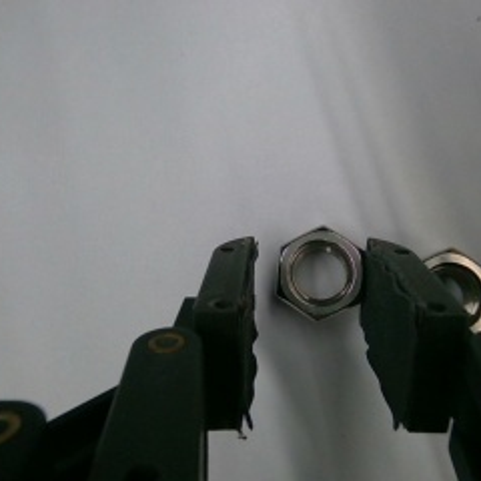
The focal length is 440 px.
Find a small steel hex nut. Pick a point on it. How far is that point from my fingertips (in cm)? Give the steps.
Where the fingertips would meet: pixel (300, 265), depth ≈ 11.2 cm
Small steel hex nut: pixel (321, 241), depth ≈ 11.2 cm
Forward = object depth − fingertip depth = 11.2 − 11.2 = 0.0 cm
Right of the fingertips ≈ 0.6 cm
Down from the fingertips ≈ -0.6 cm
Straight-line distance = √(forward² + right² + down²) = √(0.0² + 0.6² + (-0.6)²) = 0.8 cm
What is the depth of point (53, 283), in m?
0.126
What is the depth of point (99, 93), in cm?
13.3
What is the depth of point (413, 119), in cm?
12.1
